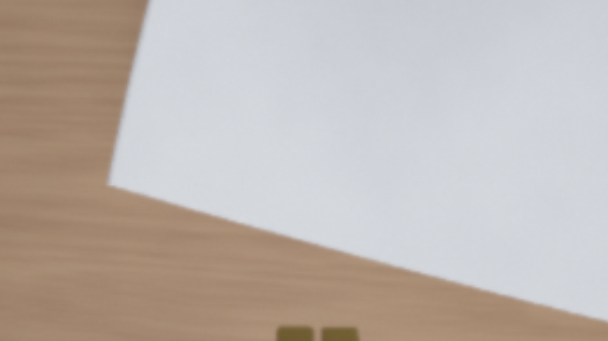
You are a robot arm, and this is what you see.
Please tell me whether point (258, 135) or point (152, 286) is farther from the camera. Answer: Point (152, 286) is more distant.
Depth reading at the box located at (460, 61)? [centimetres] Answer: Roughly 12.2 centimeters.
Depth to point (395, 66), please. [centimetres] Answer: The camera is 12.3 centimeters from point (395, 66).
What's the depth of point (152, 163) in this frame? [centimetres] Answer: About 13.1 centimeters.
